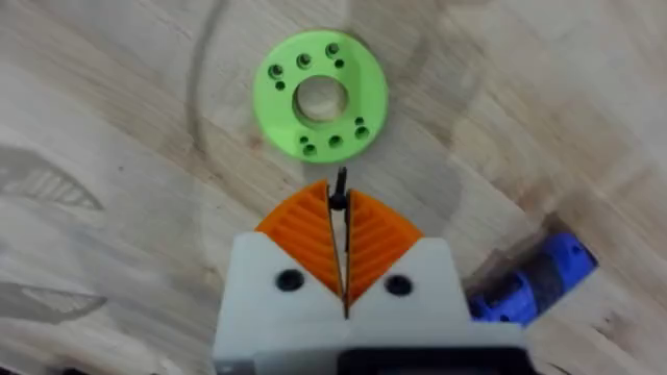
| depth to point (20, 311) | 35.4 centimetres |
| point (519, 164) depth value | 29.4 centimetres |
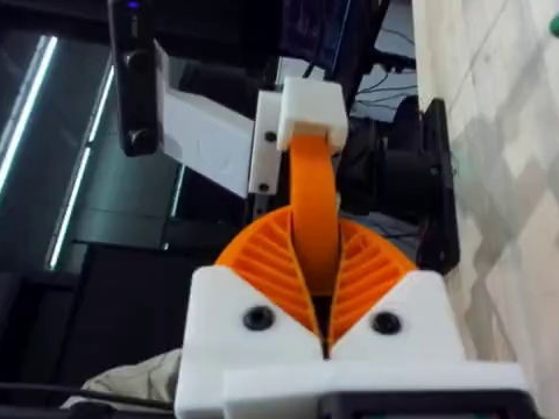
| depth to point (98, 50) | 313.4 centimetres |
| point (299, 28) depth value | 120.8 centimetres |
